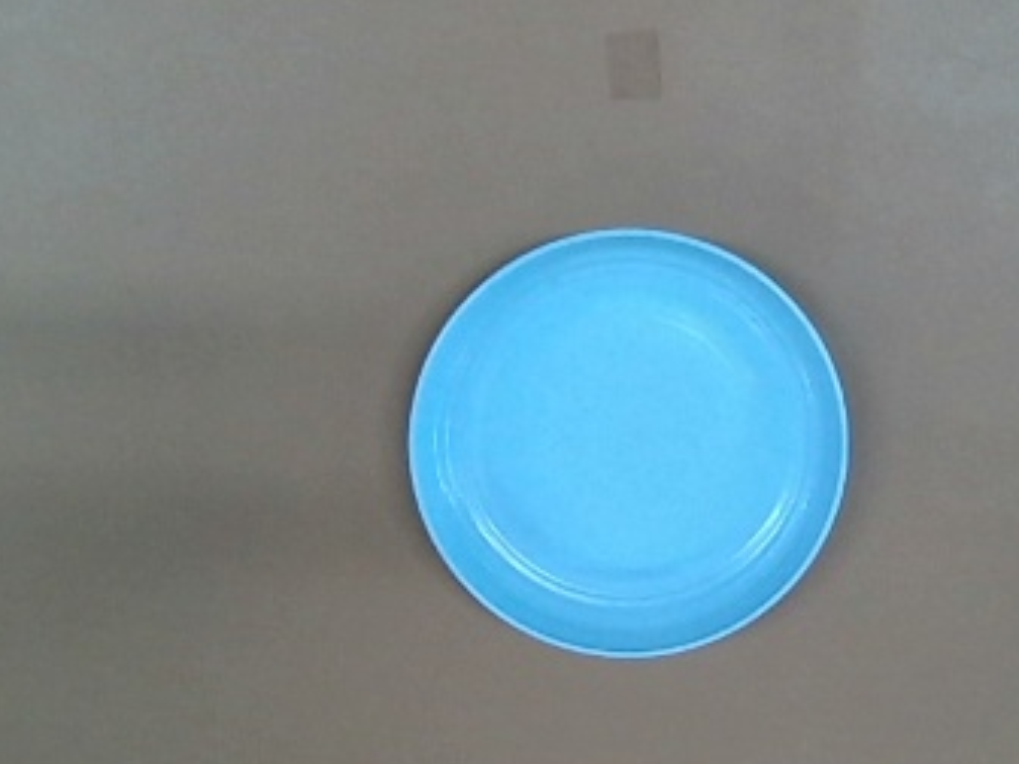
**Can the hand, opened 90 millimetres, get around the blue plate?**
No

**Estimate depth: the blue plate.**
549 millimetres

